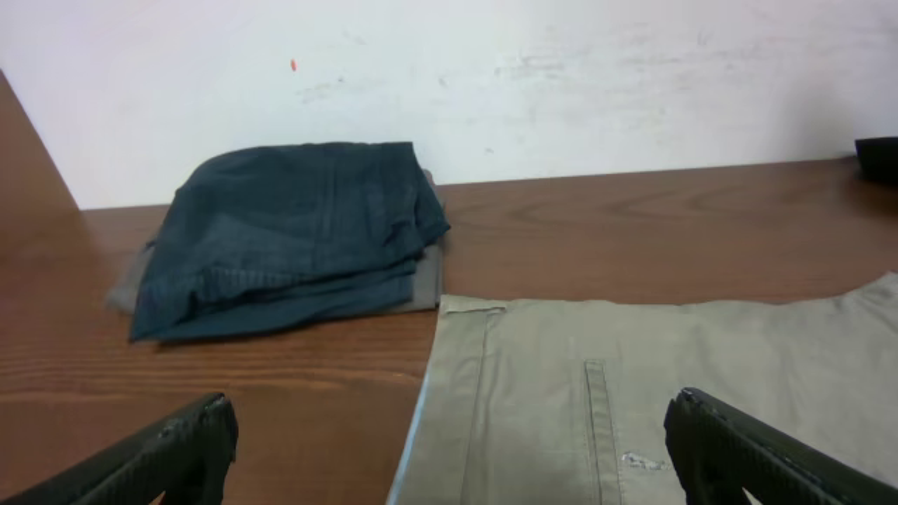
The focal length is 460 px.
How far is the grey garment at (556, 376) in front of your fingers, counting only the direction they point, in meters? 0.177m.
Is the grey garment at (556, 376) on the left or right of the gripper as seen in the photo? Right.
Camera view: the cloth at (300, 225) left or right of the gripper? Left, no doubt.
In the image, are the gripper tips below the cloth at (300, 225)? Yes.
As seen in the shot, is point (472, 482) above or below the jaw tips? Point (472, 482) appears below the jaw tips in the shot.
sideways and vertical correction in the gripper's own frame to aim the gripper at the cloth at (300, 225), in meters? Move 0.141m to the left and 0.092m down.
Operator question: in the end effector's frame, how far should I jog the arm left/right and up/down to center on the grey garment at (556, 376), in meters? Move 0.073m to the right and 0.145m down.
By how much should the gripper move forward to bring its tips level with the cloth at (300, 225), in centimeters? 32.4cm more.
